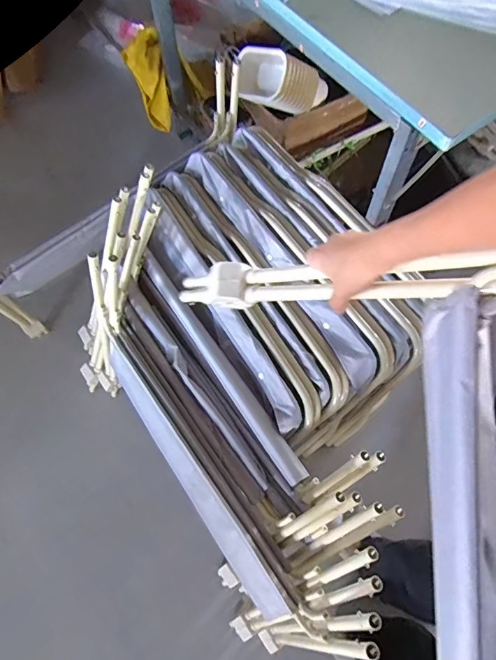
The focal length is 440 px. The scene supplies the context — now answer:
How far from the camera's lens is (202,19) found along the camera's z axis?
5.925ft

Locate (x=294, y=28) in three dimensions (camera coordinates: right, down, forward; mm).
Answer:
(86, -557, 802)

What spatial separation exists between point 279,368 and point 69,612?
889 millimetres

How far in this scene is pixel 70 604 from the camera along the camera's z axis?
3.785 ft

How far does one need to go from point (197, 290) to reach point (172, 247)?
470 mm

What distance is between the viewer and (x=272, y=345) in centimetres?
91.9

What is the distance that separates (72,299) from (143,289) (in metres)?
0.373

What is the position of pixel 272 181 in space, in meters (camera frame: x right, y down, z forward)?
(0.060, -0.359, 1.049)

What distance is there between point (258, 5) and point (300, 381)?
74.1 cm

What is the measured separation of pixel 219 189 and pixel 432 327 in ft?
2.438

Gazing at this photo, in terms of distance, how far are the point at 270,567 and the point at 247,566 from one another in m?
0.069

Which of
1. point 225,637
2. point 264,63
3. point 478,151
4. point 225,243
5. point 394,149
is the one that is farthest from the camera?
point 478,151

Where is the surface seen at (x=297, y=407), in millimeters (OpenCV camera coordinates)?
(98, 155, 869)

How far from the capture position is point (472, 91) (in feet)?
2.762

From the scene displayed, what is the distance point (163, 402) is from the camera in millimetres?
938

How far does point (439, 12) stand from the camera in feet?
2.494

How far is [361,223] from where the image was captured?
959mm

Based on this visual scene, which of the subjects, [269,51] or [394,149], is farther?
[269,51]

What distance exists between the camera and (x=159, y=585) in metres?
1.163

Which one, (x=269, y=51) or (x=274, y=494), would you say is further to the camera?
(x=269, y=51)

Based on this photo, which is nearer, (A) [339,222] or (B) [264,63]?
(A) [339,222]

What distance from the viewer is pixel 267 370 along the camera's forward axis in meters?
0.908

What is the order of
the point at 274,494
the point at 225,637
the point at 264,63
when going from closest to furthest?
the point at 274,494, the point at 225,637, the point at 264,63
